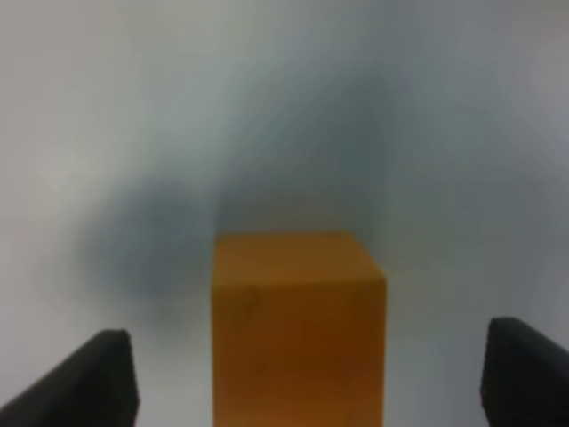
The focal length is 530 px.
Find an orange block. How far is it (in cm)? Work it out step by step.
Pixel: (299, 298)
Opposite edges: (212, 329), (384, 329)
Span in the image = 384 - 212 = 172 px
Real span ≈ 3.7 cm
Depth = focal length × real span / span in the image = 530 × 3.7 / 172 = 11.4 cm
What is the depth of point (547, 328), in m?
0.163
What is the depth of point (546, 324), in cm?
16.2
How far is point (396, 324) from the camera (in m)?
0.158
